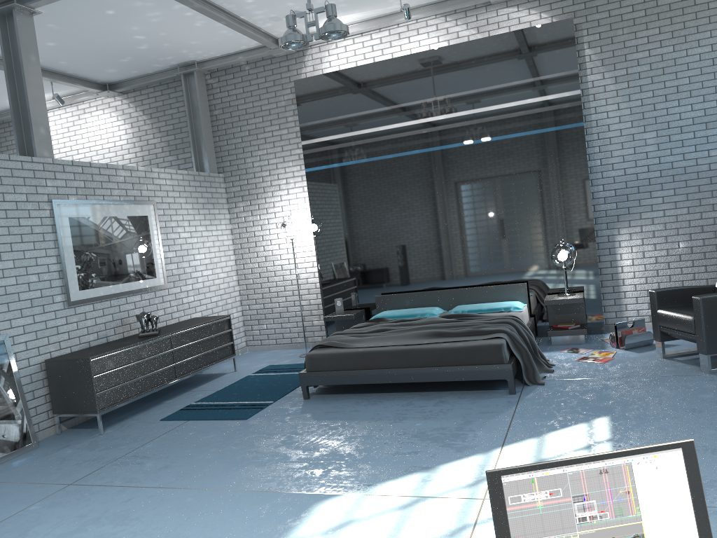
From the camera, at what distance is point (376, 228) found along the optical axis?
7.76 metres

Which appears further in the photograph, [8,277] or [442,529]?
[8,277]

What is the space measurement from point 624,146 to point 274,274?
4.62 meters

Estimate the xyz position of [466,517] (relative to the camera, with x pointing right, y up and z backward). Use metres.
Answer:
(0.53, -1.22, -3.05)

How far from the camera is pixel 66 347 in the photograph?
5787mm

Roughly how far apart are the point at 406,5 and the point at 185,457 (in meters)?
4.99

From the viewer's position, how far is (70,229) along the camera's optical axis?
5946 mm

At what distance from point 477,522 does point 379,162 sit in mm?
5330

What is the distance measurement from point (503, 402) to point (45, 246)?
4.27m

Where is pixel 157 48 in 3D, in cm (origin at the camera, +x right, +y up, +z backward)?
(-247, 270, -761)

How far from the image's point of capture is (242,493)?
3.69 meters

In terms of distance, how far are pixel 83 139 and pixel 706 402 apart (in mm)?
8788

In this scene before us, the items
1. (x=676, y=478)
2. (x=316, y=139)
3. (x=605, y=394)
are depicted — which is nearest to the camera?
(x=676, y=478)

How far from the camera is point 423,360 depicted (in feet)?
17.3

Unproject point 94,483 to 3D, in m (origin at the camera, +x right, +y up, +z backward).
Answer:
(-1.77, -1.44, -4.17)

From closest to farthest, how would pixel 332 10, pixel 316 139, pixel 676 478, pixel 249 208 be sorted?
pixel 676 478 < pixel 332 10 < pixel 316 139 < pixel 249 208

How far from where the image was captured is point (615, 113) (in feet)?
22.4

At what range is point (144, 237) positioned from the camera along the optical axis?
6.93 metres

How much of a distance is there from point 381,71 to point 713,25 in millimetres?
3588

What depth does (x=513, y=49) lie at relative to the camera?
276 inches

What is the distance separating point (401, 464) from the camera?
3832mm

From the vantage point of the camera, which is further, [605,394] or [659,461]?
[605,394]

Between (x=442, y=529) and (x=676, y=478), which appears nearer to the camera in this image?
(x=676, y=478)
